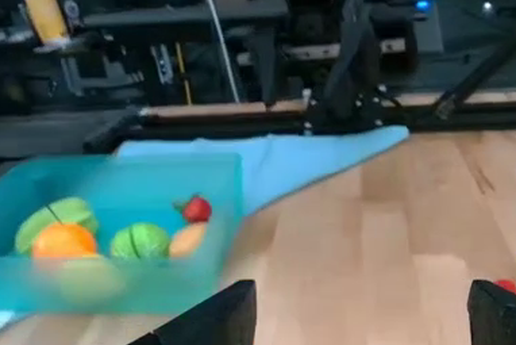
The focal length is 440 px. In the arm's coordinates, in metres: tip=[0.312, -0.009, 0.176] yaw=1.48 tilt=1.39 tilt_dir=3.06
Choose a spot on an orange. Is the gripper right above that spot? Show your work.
Orange: at (66, 240)
Spot straight below the gripper: below the picture
Gap right in the picture: about -0.250 m
Gap up in the picture: about 0.248 m
Picture right, in the arm's axes = (cos(yaw), sin(yaw)) = (cos(1.48), sin(1.48)) = (0.091, 0.996)
Picture up, in the arm's axes = (-sin(yaw), cos(yaw)) = (-0.996, 0.091)
Move = gap right * picture right + gap up * picture up = -0.250 * (0.091, 0.996) + 0.248 * (-0.996, 0.091) = (-0.270, -0.226) m
Goal = tip + move = (0.312, -0.009) + (-0.270, -0.226) = (0.042, -0.235) m
Length of the move = sqrt((-0.270)^2 + (-0.226)^2) = 0.352 m
Lined up (within 0.02 m)? 0.352 >= 0.02, so no
